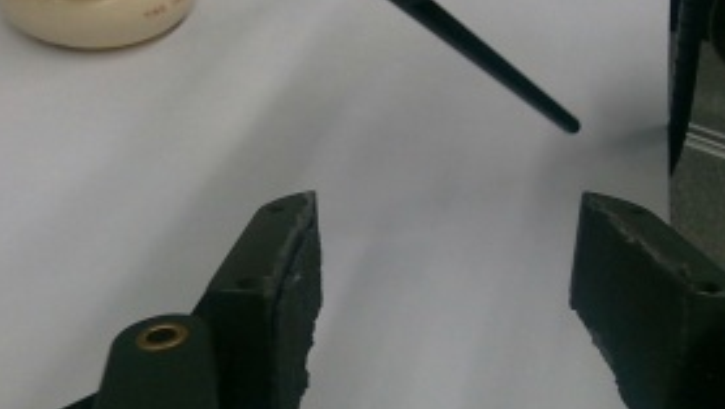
Operator: the depth at the spot at <89, 321> (centimeters)?
Robot: 21.7 cm
Operator: the depth at the spot at <160, 337> (centimeters)?
Robot: 7.0 cm
Operator: the depth at the spot at <50, 147> (centimeters)?
Robot: 26.5 cm
Operator: the depth at the spot at <282, 394> (centimeters)?
Robot: 7.7 cm
Operator: the depth at the spot at <50, 379> (centimeters)?
Robot: 20.4 cm
Operator: the depth at the spot at <442, 295> (centimeters)?
Robot: 23.7 cm
